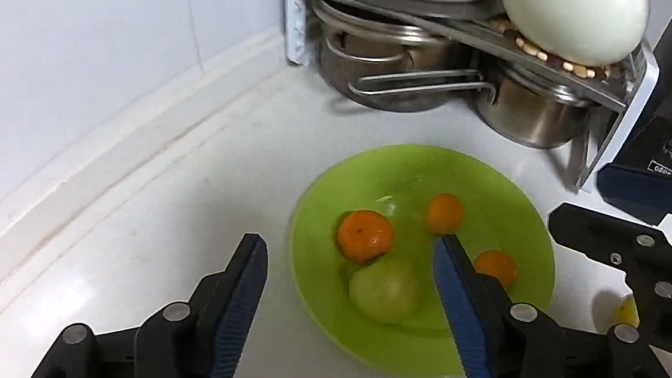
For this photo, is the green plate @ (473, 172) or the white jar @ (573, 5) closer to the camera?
The white jar

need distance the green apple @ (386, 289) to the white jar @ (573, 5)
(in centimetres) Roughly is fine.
26 cm

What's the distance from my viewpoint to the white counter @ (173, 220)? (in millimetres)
304 mm

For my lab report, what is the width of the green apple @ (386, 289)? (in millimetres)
47 mm

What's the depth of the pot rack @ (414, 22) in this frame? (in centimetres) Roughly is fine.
34 cm

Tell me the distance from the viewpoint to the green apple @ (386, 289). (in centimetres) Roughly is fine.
22 cm

